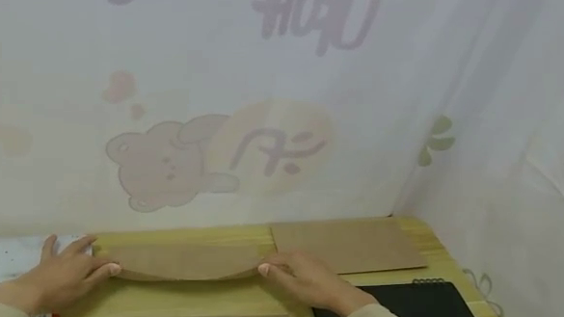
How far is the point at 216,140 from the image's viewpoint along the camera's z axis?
1.933ft

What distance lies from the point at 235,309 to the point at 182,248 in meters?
0.128

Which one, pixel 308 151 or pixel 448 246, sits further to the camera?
pixel 448 246

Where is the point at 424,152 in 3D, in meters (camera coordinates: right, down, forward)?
(0.204, -0.007, 0.715)

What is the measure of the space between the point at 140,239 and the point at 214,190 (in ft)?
0.454

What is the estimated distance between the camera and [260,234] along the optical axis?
69.8 cm

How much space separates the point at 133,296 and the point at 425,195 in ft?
1.584

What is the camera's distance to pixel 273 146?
62.4cm

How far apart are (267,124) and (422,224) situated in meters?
0.353

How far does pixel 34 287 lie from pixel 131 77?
26.8cm

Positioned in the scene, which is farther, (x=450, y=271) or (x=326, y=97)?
(x=450, y=271)

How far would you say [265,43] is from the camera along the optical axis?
0.525 m

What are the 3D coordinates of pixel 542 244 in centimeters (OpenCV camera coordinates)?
(30.2, 11.5, 58.4)

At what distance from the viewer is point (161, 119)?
1.746 feet

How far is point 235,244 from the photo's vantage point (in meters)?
0.659

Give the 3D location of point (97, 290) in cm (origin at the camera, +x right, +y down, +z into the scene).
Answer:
(-23.5, 18.7, 53.1)

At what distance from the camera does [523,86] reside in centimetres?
59.3

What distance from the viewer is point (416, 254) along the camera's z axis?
731 mm

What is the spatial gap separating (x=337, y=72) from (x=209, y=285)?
1.119 feet

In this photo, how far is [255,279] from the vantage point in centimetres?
60.7
